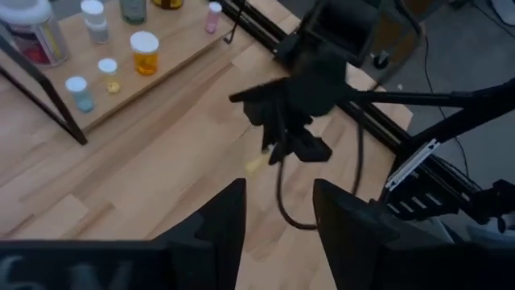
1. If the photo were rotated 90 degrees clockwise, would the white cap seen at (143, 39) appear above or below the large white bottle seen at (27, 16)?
below
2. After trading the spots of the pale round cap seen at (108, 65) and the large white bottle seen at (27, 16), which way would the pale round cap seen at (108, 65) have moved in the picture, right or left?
left
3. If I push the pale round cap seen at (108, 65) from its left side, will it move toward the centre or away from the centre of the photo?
toward the centre
